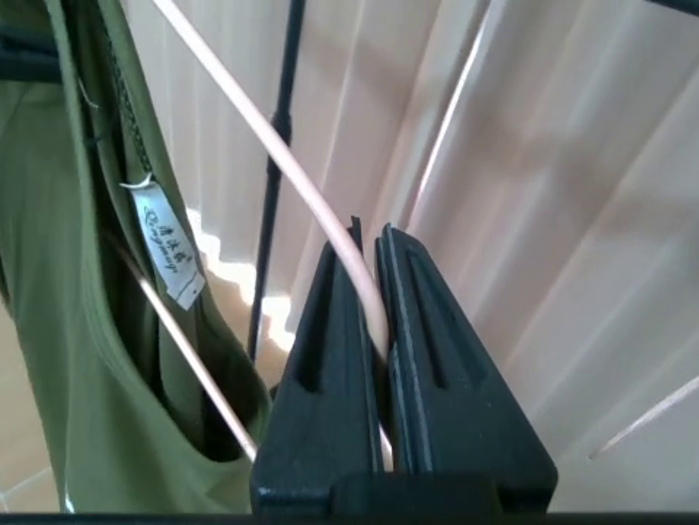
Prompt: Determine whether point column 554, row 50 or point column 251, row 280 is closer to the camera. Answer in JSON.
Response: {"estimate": "point column 554, row 50"}

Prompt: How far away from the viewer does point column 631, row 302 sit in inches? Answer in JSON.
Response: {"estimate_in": 28.6}

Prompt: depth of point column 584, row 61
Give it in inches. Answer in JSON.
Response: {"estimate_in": 24.0}

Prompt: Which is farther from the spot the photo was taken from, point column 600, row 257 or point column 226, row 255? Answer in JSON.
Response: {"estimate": "point column 226, row 255"}

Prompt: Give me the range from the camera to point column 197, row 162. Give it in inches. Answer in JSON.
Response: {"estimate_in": 50.2}

